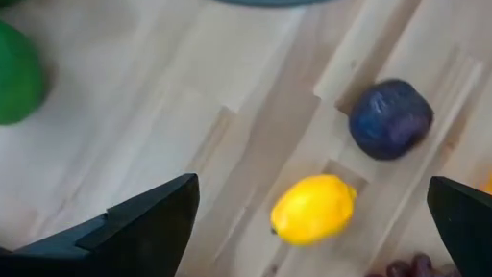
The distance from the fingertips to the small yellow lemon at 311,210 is 123 millimeters.
